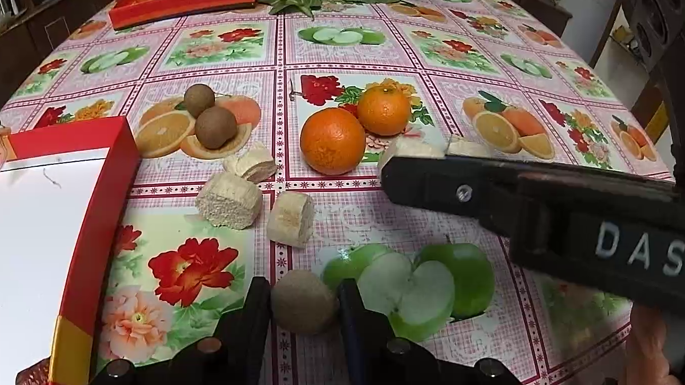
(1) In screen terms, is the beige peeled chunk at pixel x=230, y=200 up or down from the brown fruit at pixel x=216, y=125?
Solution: down
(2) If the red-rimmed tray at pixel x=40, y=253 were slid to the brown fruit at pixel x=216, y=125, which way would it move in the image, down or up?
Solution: up
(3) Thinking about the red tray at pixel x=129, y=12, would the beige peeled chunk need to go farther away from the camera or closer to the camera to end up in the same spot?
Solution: farther
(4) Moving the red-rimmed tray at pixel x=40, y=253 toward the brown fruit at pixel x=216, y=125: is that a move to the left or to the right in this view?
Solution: right
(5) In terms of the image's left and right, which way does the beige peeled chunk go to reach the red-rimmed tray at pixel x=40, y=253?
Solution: left
